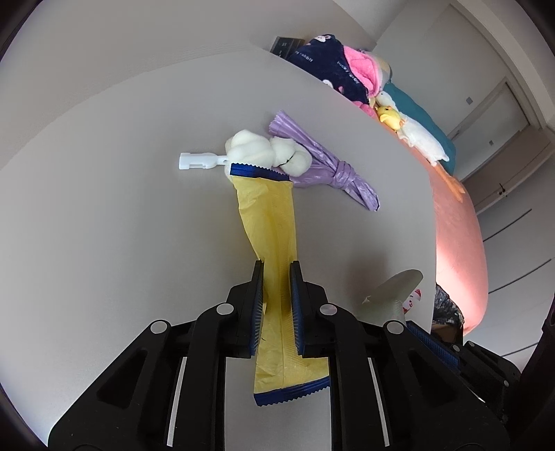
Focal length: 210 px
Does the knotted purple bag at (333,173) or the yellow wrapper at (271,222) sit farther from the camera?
It would be the knotted purple bag.
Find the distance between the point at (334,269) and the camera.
6.8 inches, roughly.
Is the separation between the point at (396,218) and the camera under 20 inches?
Yes
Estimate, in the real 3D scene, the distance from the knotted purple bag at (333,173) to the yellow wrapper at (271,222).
approx 4.5 inches
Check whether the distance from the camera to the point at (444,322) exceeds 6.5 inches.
Yes
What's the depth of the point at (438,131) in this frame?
That's 56.8 inches.
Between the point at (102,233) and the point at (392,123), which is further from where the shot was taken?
The point at (392,123) lies farther out.
